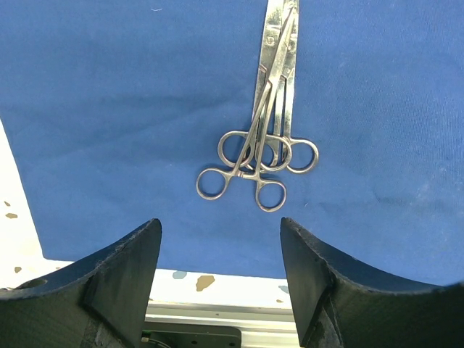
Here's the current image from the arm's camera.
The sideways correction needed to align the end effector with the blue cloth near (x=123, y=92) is 0.069 m left.
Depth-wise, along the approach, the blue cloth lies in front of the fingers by 0.091 m.
